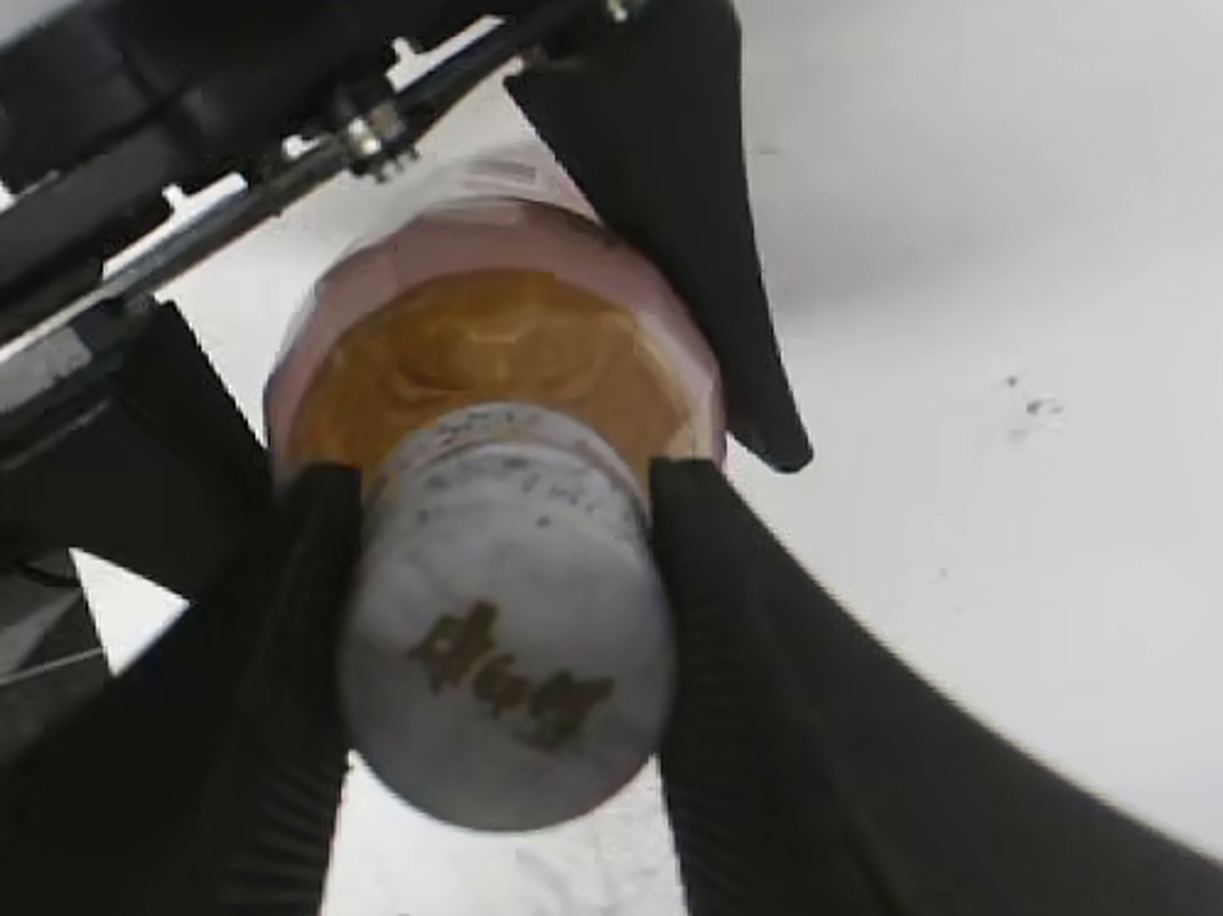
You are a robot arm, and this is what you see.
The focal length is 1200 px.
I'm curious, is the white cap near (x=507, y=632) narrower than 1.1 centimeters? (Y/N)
N
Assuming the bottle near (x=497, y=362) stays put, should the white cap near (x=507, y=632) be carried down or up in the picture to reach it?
up
